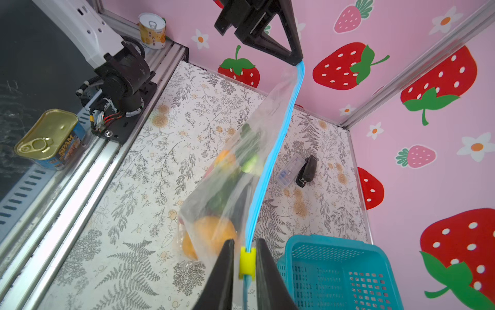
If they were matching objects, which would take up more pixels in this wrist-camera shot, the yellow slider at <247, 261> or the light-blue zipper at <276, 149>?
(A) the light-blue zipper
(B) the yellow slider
(B)
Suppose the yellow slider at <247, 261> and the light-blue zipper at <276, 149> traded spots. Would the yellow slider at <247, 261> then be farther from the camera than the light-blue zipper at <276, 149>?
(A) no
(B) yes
(B)
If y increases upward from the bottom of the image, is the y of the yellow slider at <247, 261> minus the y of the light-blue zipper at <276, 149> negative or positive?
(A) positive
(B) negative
(B)
